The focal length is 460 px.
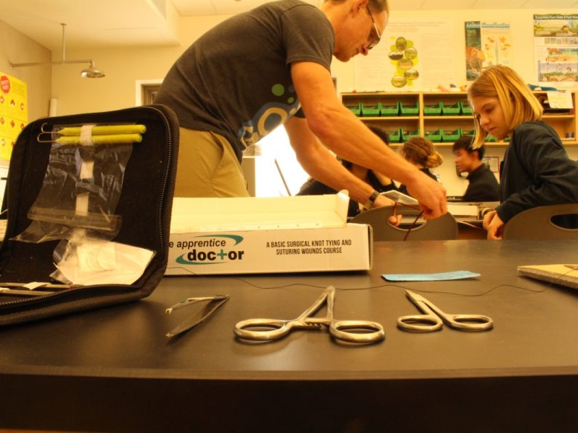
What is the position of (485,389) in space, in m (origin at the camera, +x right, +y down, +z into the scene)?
(0.10, 0.08, 0.22)

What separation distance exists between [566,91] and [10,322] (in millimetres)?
4914

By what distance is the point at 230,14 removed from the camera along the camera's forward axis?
4654 millimetres

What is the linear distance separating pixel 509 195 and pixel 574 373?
1645 millimetres

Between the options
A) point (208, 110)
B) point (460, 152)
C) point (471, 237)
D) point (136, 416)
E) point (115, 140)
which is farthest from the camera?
point (460, 152)

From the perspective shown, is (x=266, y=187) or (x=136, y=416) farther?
(x=266, y=187)

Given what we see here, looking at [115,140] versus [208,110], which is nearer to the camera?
[115,140]

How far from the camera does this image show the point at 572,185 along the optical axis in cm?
144

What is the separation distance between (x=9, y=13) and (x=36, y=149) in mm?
4280

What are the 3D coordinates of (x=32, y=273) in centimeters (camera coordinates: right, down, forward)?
(-26, 6, 47)

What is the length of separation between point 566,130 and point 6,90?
5.17 meters

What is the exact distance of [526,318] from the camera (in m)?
0.34

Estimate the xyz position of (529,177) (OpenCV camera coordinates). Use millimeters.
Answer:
(854, -140, 1608)

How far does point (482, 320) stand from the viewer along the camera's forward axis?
0.33 m

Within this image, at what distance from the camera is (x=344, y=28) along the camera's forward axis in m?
1.26

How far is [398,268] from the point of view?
659 mm

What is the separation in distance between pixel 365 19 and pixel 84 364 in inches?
47.8

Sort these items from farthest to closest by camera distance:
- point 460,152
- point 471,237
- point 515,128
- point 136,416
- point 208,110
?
1. point 460,152
2. point 471,237
3. point 515,128
4. point 208,110
5. point 136,416

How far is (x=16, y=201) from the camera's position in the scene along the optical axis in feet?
1.68

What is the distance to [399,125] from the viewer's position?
447 centimetres

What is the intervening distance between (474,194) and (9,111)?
397cm

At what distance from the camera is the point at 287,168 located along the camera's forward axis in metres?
4.65

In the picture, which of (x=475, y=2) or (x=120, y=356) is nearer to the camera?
(x=120, y=356)
